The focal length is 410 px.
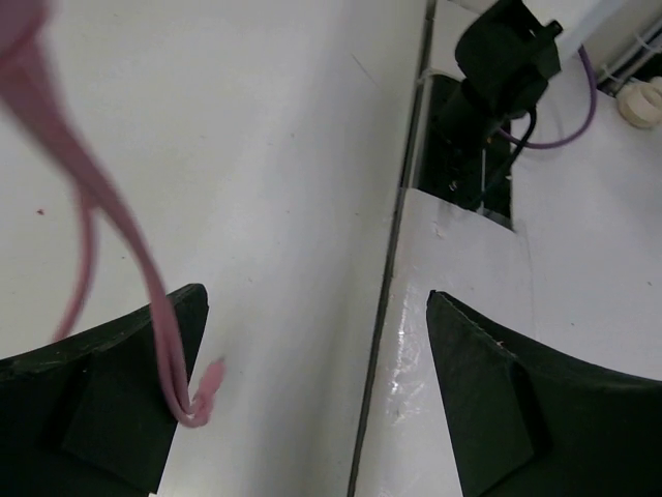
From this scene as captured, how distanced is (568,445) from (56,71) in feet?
1.51

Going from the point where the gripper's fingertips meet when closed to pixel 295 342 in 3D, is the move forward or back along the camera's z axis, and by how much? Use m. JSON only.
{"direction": "forward", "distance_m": 0.166}

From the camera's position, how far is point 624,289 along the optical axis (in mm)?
450

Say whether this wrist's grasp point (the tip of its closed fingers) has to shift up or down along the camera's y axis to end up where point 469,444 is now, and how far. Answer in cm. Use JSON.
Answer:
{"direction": "down", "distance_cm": 3.3}

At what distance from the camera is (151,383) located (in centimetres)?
10.6

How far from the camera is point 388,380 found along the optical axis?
31.9 cm

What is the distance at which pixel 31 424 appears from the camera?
0.211 ft

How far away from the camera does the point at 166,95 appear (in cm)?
39.0

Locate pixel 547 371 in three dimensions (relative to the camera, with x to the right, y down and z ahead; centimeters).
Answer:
(4.0, 2.2, 7.4)

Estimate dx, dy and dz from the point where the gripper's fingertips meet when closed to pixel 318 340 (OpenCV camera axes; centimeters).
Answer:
(-0.4, 5.3, 17.2)

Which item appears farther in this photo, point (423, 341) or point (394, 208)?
point (394, 208)

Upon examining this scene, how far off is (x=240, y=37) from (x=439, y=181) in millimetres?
277

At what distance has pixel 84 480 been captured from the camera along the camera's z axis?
0.266 ft

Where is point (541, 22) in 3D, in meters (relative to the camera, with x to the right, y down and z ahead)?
(0.179, -0.195, 0.341)

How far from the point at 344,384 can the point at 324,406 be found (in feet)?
0.08

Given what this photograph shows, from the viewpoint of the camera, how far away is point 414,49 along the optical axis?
551 mm

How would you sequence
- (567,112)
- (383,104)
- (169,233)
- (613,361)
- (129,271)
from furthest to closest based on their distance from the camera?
(567,112) → (383,104) → (613,361) → (169,233) → (129,271)

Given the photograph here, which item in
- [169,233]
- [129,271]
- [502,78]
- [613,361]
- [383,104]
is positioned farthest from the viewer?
[383,104]

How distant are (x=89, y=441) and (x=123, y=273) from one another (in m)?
0.25

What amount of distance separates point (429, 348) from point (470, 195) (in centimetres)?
18.3

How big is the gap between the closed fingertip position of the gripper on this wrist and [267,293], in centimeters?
18.4

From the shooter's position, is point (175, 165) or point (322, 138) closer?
point (175, 165)

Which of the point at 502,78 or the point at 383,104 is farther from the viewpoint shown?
the point at 383,104

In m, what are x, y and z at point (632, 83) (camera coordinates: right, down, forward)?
(0.467, -0.261, 0.622)

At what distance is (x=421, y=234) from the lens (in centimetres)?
39.5

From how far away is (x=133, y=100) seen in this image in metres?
0.38

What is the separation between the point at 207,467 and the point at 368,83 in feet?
1.41
